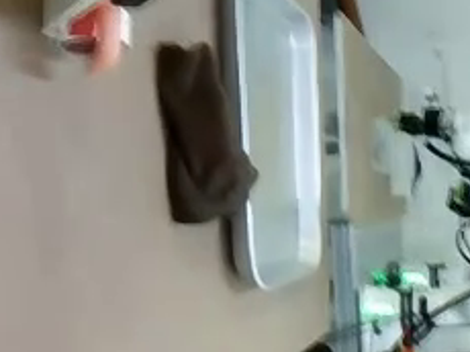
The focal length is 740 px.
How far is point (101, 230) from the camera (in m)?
0.529
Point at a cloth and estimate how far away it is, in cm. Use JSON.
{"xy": [209, 172], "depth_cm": 65.2}
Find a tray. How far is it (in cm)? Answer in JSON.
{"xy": [272, 82], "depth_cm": 92.5}
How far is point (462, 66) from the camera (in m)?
3.922
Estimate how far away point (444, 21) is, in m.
3.946
